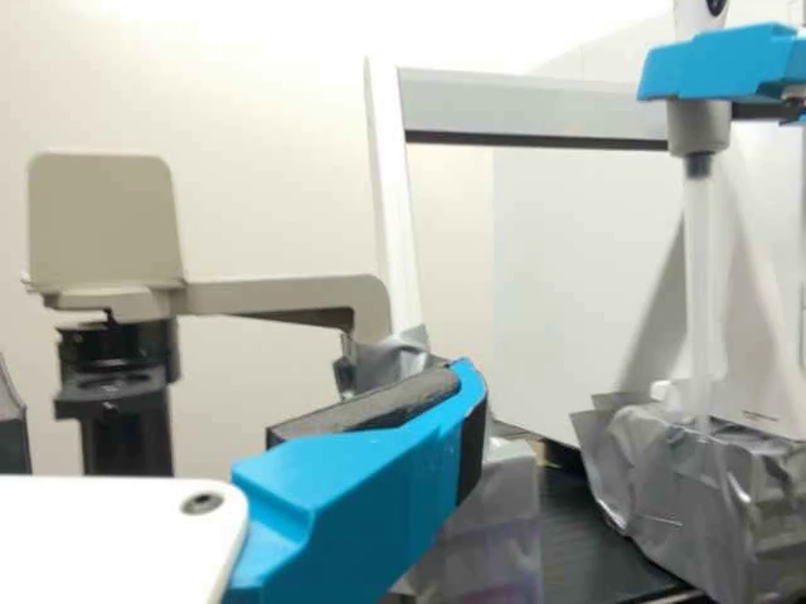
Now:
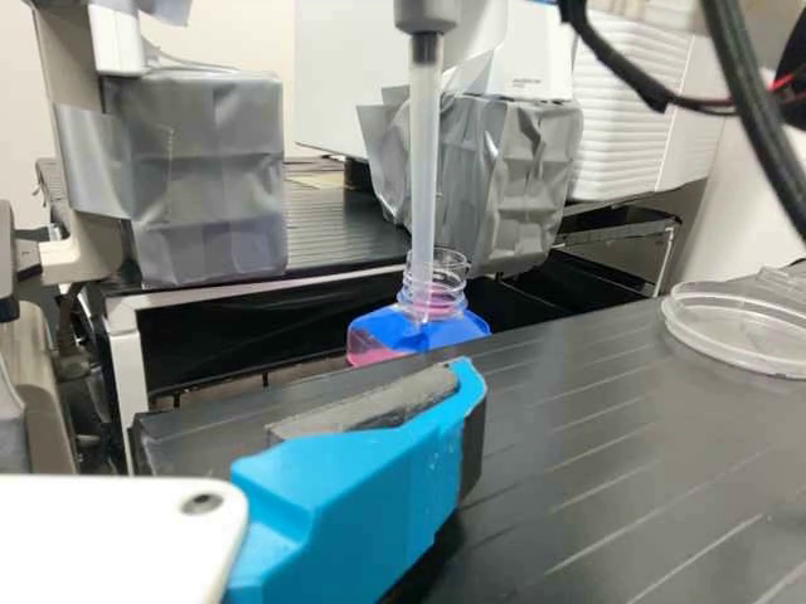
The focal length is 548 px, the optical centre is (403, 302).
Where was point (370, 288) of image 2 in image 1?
out of view
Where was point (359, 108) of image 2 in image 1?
[572, 416]
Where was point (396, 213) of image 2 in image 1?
[623, 525]
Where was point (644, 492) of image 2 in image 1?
out of view
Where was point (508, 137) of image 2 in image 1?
[756, 483]
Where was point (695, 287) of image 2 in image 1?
out of view
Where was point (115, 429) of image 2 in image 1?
out of view
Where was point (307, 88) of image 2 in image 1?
[507, 374]
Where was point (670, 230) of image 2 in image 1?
out of view
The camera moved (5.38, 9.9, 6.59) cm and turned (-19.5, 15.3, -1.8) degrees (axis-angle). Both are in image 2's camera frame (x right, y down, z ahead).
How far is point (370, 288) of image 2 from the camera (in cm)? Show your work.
In image 1: out of view, so can't triangulate
Depth by eye ≈ 43.2 cm
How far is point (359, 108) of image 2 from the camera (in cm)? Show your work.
In image 1: (572, 416)
Lens distortion: small
With the camera's turn undone = (572, 416) rotated by (19.5, -15.3, 1.8) degrees = (418, 228)
Disparity in y = 228 − 108 = 120 px
Pixels from centre = 228 − 302 = -74 px
Depth = (focal length × move down − pixels from centre × move ahead) / disparity = (548 × 9.9 − (-74) × 6.59) / 120 = (5425.2 − (-487.66)) / 120 = 5912.86 / 120 = 49.3 cm
